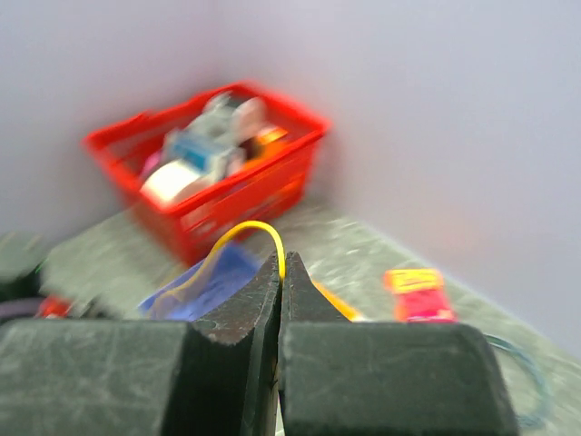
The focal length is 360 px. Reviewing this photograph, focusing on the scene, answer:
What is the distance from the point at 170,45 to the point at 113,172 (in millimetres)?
362

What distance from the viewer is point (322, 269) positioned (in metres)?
0.84

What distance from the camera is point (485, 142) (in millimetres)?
632

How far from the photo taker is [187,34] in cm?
85.4

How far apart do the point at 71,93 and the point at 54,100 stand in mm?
35

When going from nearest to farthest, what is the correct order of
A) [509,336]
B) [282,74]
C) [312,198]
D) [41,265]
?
[41,265] < [509,336] < [282,74] < [312,198]

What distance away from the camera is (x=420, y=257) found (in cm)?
87.7

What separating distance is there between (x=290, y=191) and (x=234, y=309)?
83.2 cm

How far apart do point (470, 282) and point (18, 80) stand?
3.293 ft

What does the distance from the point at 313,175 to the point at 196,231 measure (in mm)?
407

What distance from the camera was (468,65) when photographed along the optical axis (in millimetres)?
588

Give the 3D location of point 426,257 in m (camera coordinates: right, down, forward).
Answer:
(0.314, 0.100, 0.866)

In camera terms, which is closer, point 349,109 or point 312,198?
point 349,109

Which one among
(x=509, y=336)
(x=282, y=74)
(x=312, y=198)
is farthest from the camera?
(x=312, y=198)

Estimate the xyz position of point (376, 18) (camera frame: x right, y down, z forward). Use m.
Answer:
(0.145, -0.364, 0.651)

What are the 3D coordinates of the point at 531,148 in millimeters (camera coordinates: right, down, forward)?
(388, -112, 586)

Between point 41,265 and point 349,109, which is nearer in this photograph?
point 41,265

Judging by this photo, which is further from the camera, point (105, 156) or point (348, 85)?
point (348, 85)

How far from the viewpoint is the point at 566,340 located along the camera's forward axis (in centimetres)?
71.8

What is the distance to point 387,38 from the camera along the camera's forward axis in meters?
0.66

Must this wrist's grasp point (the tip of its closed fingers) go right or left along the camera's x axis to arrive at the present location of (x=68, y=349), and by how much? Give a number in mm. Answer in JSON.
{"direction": "left", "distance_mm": 16}

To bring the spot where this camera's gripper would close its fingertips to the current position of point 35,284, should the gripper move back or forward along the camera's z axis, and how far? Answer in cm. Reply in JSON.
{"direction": "forward", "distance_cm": 23.6}

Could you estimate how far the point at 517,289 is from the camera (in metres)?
0.74

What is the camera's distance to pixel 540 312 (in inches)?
28.60

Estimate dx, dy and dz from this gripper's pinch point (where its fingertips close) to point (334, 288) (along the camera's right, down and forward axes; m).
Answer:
(0.089, 0.144, 0.654)

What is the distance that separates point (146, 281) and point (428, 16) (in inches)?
29.61

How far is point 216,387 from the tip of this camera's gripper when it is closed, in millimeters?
104
